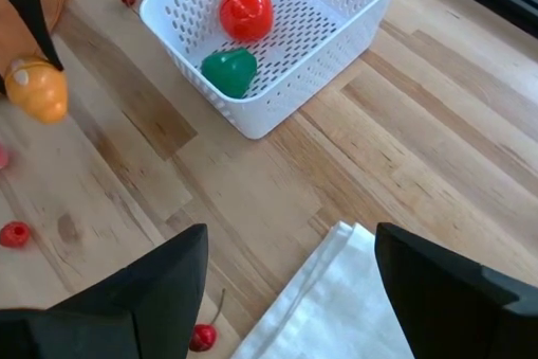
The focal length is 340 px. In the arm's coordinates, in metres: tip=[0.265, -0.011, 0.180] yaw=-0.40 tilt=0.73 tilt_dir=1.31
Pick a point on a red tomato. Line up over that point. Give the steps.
Red tomato: pixel (245, 12)
Spot straight below the gripper: (305, 281)
Error right in the image: about -0.047 m
Error up in the image: about 0.246 m
Image right, in the arm's axes = (cos(yaw), sin(yaw)) = (cos(-0.40), sin(-0.40)) = (0.921, -0.389)
Image up, in the arm's axes = (-sin(yaw), cos(yaw)) = (0.389, 0.921)
Move = error right * image right + error up * image up = -0.047 * (0.921, -0.389) + 0.246 * (0.389, 0.921) = (0.052, 0.245) m
New position = tip + move = (0.265, -0.011) + (0.052, 0.245) = (0.317, 0.234) m
Length of the move = sqrt(0.052^2 + 0.245^2) = 0.250 m
Lined up already (within 0.02 m)? 0.250 >= 0.02, so no
